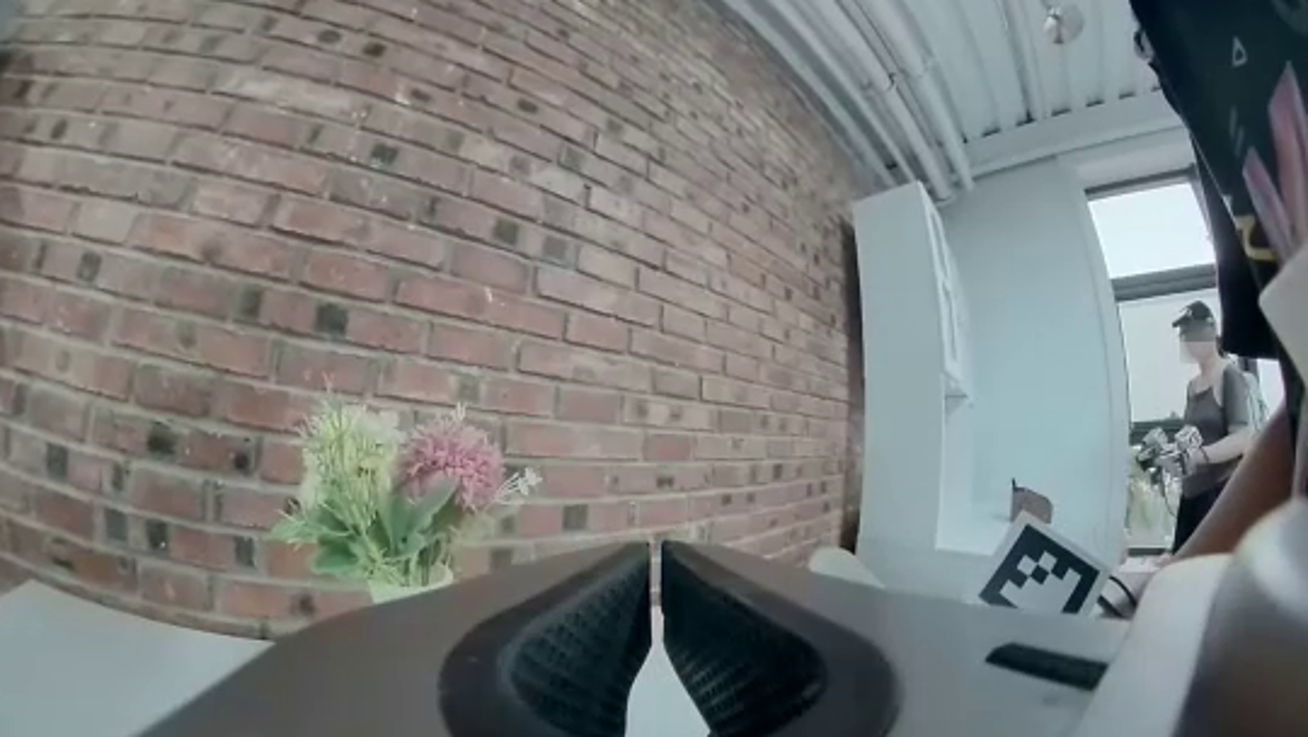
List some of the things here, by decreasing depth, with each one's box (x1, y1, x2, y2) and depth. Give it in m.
- white cabinet: [855, 184, 971, 550], 1.070 m
- flower bouquet: [271, 400, 540, 601], 0.182 m

